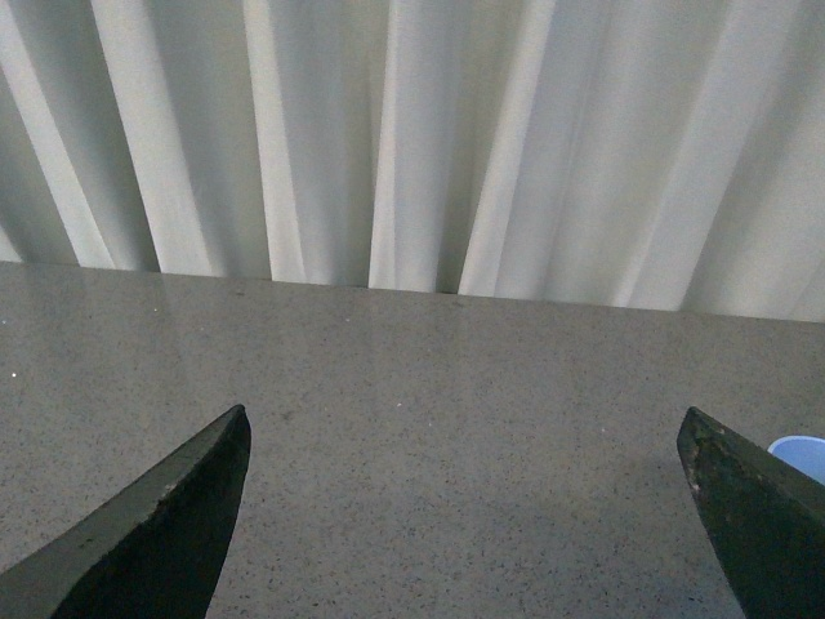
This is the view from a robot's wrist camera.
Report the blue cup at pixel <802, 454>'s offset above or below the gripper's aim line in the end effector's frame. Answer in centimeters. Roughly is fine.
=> Down by 17 centimeters
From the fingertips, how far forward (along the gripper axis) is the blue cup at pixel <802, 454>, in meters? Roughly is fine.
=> 0.16 meters
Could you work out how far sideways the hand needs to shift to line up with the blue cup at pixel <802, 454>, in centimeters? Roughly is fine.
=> Right by 24 centimeters
